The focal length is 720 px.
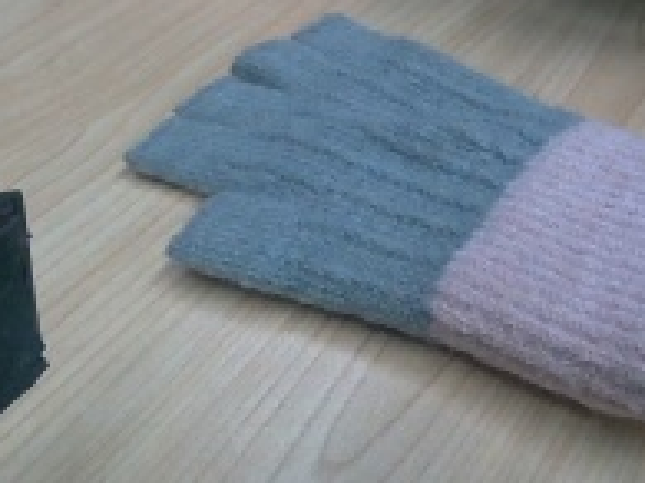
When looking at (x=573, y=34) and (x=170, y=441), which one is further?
(x=573, y=34)

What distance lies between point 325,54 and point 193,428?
5.20 inches

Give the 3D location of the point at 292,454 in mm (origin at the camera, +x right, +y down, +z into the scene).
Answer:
(-6, 41, 141)

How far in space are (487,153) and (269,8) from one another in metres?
0.136

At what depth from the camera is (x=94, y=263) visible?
0.598ft

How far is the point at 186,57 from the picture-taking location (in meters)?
0.258

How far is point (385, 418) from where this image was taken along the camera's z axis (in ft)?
0.476

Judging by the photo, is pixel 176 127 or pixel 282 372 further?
pixel 176 127

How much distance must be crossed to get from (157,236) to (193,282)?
0.021 m

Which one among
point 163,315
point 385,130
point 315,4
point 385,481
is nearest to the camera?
point 385,481

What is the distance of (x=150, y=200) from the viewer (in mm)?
199

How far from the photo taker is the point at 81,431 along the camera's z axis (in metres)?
0.147

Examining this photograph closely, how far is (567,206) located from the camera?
0.528 ft

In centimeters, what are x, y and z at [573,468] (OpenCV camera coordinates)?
(4.6, 4.2, 13.6)

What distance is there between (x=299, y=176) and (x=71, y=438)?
0.271 feet

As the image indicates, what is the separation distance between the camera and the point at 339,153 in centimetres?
19.3

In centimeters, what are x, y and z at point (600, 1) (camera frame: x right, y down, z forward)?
(10.6, -9.2, 27.0)

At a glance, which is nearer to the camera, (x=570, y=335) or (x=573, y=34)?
(x=570, y=335)

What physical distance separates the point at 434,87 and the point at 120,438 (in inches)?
5.16

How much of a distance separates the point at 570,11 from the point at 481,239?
14.9 centimetres

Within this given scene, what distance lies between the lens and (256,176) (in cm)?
19.0

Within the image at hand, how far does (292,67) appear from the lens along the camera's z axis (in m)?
0.225

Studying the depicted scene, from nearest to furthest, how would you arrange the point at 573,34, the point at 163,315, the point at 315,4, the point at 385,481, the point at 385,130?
the point at 385,481 < the point at 163,315 < the point at 385,130 < the point at 573,34 < the point at 315,4
